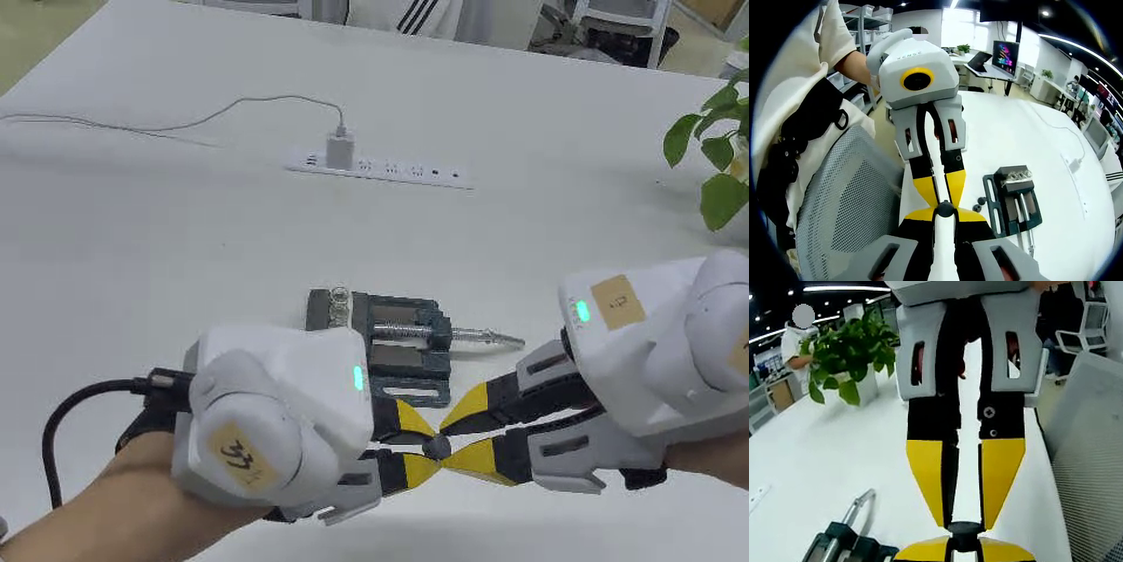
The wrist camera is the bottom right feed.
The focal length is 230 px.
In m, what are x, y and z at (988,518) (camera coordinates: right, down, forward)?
(0.025, 0.046, 0.100)

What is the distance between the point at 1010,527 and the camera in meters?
0.225

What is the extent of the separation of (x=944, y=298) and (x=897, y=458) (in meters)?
0.329

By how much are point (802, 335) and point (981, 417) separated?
1.724 meters

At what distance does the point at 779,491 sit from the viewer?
39.1 cm

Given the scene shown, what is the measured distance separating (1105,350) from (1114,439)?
2.349 metres

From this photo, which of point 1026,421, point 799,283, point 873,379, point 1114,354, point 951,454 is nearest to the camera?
point 951,454

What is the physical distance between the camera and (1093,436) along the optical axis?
0.244 metres

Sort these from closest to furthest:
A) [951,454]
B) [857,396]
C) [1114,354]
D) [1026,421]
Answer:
[951,454] < [1026,421] < [857,396] < [1114,354]

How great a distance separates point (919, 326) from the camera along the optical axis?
12.4cm

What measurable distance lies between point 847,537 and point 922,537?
8.7cm

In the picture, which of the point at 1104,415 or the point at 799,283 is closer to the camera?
the point at 1104,415

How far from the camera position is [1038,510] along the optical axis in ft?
0.769

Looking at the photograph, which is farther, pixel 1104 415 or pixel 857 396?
pixel 857 396

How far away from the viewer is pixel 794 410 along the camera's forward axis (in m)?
1.000

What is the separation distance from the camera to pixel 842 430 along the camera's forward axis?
0.586 meters

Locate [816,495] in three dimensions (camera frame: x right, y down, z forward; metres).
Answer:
(-0.217, 0.126, 0.353)

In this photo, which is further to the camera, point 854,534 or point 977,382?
point 977,382

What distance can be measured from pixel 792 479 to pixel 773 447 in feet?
1.023

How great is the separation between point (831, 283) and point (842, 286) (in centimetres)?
28.8

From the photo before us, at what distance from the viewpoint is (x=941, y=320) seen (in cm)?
12.0

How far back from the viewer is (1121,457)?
18.7 cm

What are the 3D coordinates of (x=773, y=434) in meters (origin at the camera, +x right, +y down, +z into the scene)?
(-0.671, 0.034, 0.763)
